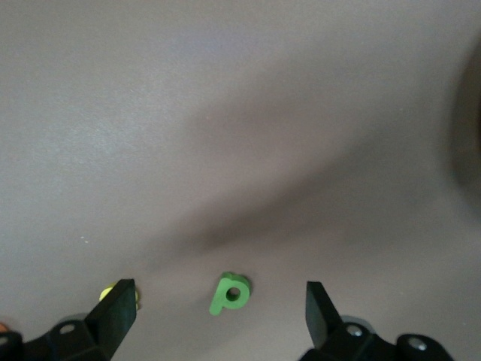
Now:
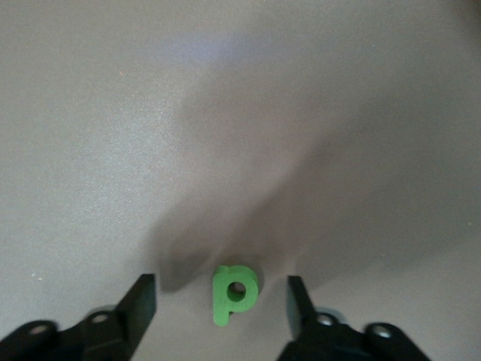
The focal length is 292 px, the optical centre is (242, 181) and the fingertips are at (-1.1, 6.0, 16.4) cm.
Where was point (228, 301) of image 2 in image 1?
[224, 299]
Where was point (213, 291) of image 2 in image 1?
[217, 290]
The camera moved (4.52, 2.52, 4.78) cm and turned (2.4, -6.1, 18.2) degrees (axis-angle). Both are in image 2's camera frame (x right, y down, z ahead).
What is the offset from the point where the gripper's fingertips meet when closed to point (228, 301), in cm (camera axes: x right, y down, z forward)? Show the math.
In image 1: (224, 299)
Lens distortion: small
Without the rotation = (224, 299) rotated by (-2.4, 6.1, -18.2) degrees = (295, 309)
Parallax in x = 295 - 228 = 67 px
Pixels from centre = 295 - 242 = 53 px
Depth = (focal length × move right - pixels from centre × move ahead) / parallax = (292 × 4.52 - 53 × 4.78) / 67 = (1319.84 - 253.34) / 67 = 1066.5 / 67 = 15.9 cm
Right of the camera = (x - centre x) × depth / focal length = (228 - 242) × 15.9 / 292 = -0.8 cm
Down from the camera = (y - centre y) × depth / focal length = (301 - 181) × 15.9 / 292 = 6.5 cm
From the fingertips = (right, down, depth) - fingertips = (-0.8, 6.5, 15.9) - (-1.1, 6.0, 16.4) = (0.3, 0.5, -0.5) cm
Would closing now pinch that exact spot? yes
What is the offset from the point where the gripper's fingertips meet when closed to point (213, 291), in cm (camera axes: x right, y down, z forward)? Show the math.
In image 1: (217, 290)
Lens distortion: small
Without the rotation = (217, 290) rotated by (-2.4, 6.1, -18.2) degrees = (285, 302)
Parallax in x = 285 - 213 = 72 px
Pixels from centre = 285 - 242 = 43 px
Depth = (focal length × move right - pixels from centre × move ahead) / parallax = (292 × 4.52 - 43 × 4.78) / 72 = (1319.84 - 205.54) / 72 = 1114.3 / 72 = 15.5 cm
Right of the camera = (x - centre x) × depth / focal length = (213 - 242) × 15.5 / 292 = -1.5 cm
Down from the camera = (y - centre y) × depth / focal length = (291 - 181) × 15.5 / 292 = 5.8 cm
From the fingertips = (right, down, depth) - fingertips = (-1.5, 5.8, 15.5) - (-1.1, 6.0, 16.4) = (-0.4, -0.2, -0.9) cm
Would closing now pinch that exact spot? yes
